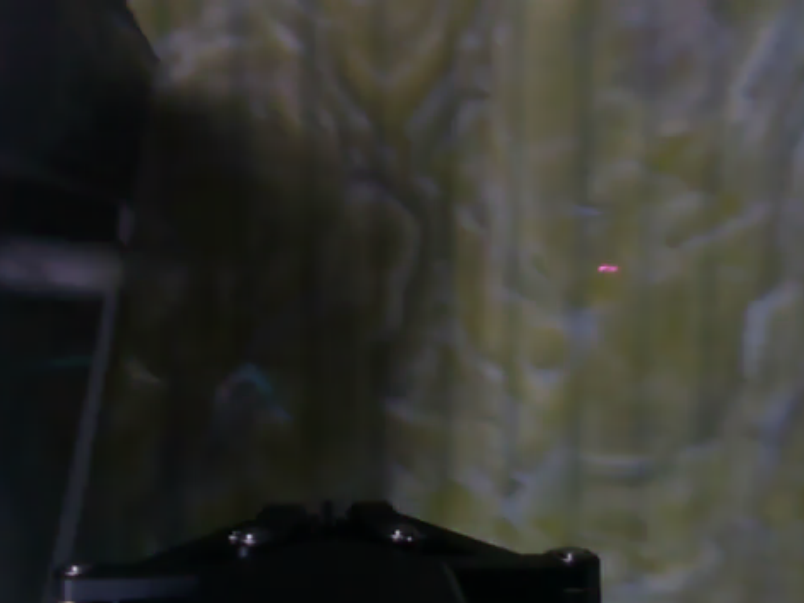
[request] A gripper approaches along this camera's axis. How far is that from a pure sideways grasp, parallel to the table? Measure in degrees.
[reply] 79°
